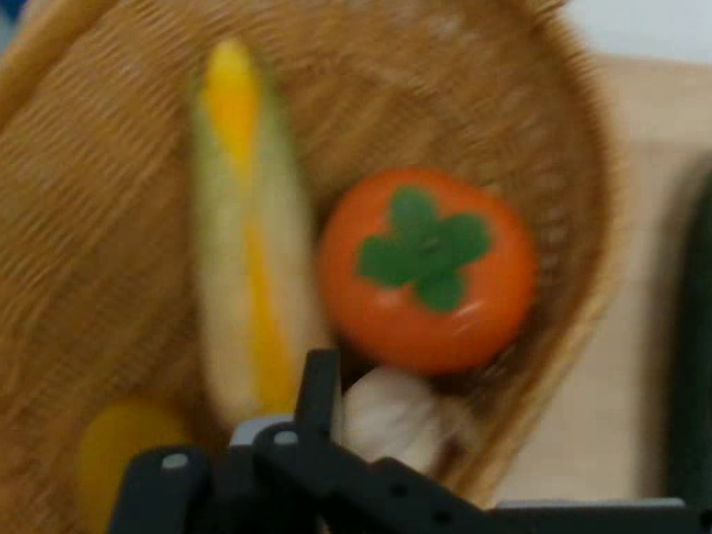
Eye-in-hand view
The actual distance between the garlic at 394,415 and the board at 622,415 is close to 0.110 meters.
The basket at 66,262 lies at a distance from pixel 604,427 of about 0.257 meters.
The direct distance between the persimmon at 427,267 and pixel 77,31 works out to 0.189 meters.
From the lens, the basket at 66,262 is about 0.401 meters away.
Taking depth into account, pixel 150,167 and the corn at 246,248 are 0.088 meters apart.
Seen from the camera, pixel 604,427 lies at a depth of 0.366 meters.
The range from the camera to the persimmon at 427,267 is 0.321 meters.
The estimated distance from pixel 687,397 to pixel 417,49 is 0.199 meters.
